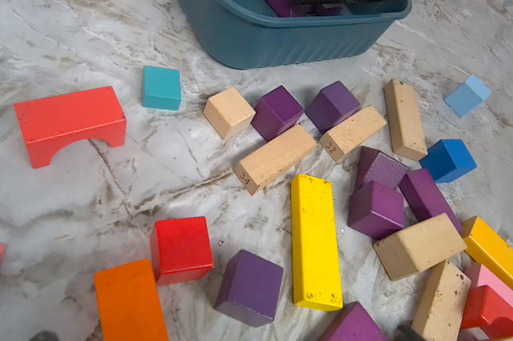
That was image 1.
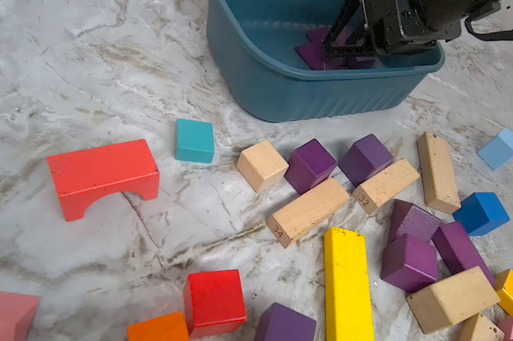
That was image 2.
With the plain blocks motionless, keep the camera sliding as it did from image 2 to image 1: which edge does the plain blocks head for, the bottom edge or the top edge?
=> The top edge
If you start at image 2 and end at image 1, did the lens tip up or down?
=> Down
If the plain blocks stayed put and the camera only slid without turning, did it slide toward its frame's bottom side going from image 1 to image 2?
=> No
